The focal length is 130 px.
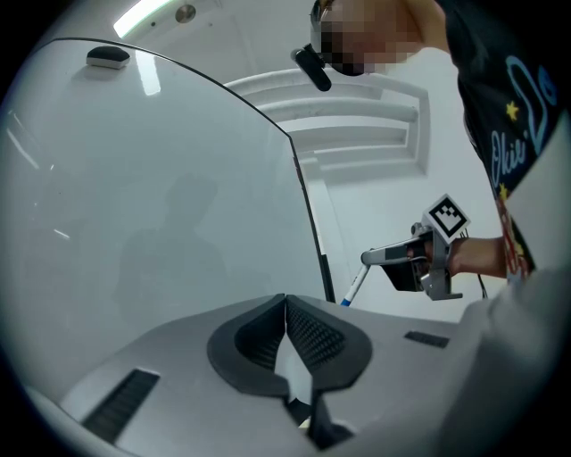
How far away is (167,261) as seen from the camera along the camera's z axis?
0.13 meters

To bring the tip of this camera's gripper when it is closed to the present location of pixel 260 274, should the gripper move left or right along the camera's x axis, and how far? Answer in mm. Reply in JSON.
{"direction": "left", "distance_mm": 52}

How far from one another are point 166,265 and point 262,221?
186mm

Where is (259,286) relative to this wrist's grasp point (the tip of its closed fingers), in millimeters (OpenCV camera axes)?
(-53, 47, 108)

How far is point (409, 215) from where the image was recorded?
28.50 inches

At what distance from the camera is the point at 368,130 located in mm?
869

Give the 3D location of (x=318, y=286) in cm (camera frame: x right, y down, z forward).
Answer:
(9.0, 16.0, 35.1)

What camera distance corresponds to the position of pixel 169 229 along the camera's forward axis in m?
0.14

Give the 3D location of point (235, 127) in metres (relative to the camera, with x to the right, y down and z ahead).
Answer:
(-0.138, -0.278, 0.305)

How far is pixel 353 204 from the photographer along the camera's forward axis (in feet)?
2.61

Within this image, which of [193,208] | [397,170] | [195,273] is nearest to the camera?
[195,273]

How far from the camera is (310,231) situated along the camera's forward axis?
1.377 ft

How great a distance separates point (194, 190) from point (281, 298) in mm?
200

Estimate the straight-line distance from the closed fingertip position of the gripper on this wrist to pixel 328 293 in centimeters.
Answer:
32.7

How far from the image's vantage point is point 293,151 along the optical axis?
56.2cm

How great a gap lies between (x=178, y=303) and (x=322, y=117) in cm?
123.0

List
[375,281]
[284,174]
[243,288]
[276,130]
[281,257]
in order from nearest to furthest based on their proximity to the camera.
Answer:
[243,288] → [281,257] → [284,174] → [276,130] → [375,281]

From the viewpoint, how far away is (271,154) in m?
0.40

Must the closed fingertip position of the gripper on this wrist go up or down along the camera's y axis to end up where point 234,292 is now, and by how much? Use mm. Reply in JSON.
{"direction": "down", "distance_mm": 42}

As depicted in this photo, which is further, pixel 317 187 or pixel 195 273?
pixel 317 187

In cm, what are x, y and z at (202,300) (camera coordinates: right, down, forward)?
(-10.8, 9.3, 14.6)

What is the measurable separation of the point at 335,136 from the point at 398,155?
594mm

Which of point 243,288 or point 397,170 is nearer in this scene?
point 243,288

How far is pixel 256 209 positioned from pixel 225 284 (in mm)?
157

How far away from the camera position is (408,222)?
712mm

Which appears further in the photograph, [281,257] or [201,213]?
[281,257]

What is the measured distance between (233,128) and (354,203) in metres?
0.78
